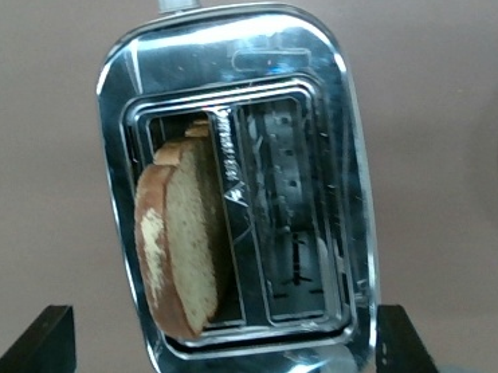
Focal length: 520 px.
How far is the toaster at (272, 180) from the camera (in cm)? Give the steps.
Actual span ≈ 15.1 cm
Edges: (112, 203), (365, 167)
Span in pixels = sqrt((365 - 112)^2 + (203 - 167)^2) = 256 px
Depth = focal length * actual span / span in pixels = 520 * 15.1 / 256 = 30.7 cm
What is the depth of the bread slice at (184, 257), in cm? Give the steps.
Actual span ≈ 11.0 cm
Edges: (166, 142), (197, 336)
Span in pixels = sqrt((197 - 166)^2 + (336 - 142)^2) = 196 px
Depth = focal length * actual span / span in pixels = 520 * 11.0 / 196 = 29.2 cm
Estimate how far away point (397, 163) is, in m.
0.49
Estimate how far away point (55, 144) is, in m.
0.50
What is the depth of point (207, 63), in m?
0.29
